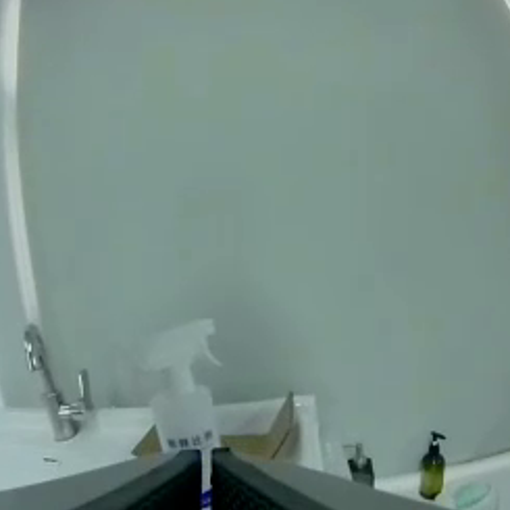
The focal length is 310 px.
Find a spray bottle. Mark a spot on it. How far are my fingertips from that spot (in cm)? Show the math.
Where the fingertips would meet: at (192, 434), depth ≈ 10.7 cm
Spray bottle: at (182, 409), depth ≈ 28.6 cm
Ahead = object depth - fingertip depth = 28.6 - 10.7 = 17.9 cm
Right of the fingertips ≈ -2.1 cm
Down from the fingertips ≈ 6.3 cm
Total distance = √(ahead² + right² + down²) = √(17.9² + (-2.1)² + 6.3²) = 19.1 cm
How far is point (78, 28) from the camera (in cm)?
78.6
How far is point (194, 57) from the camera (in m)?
0.71
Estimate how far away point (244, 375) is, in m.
0.76
